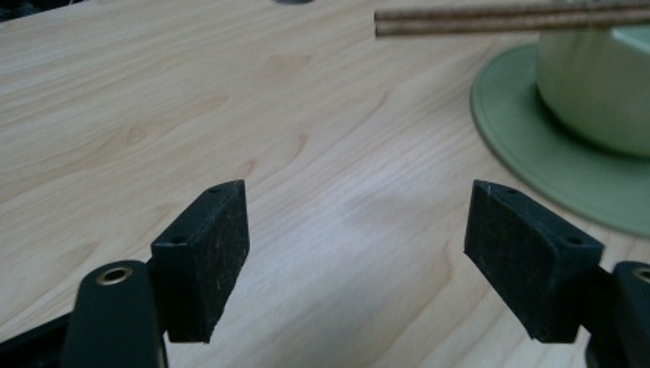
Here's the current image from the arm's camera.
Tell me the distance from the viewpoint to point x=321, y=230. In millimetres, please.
approximately 160 mm
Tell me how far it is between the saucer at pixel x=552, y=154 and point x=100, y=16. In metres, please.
approximately 0.342 m
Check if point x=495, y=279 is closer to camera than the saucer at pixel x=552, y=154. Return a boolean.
true
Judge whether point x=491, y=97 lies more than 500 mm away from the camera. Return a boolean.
false
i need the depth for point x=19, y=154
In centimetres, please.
approximately 18.6 cm
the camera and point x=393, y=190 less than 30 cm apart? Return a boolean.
true
